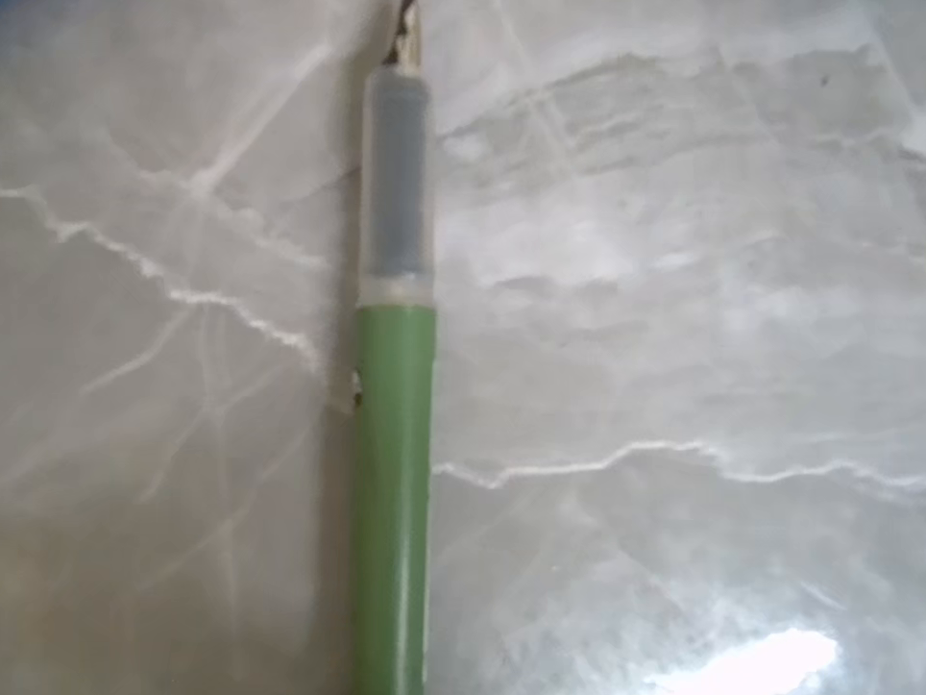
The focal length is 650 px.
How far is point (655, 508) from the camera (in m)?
0.102
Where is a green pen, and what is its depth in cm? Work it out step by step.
Pixel: (396, 320)
Opposite edges: (355, 443), (429, 445)
Size in the image = √((429 - 355)² + (445 - 443)²) = 74 px
Real size ≈ 1.1 cm
Distance from the camera = focal length · real size / size in the image = 650 · 1.1 / 74 = 9.7 cm
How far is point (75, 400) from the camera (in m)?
0.095
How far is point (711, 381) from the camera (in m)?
0.103
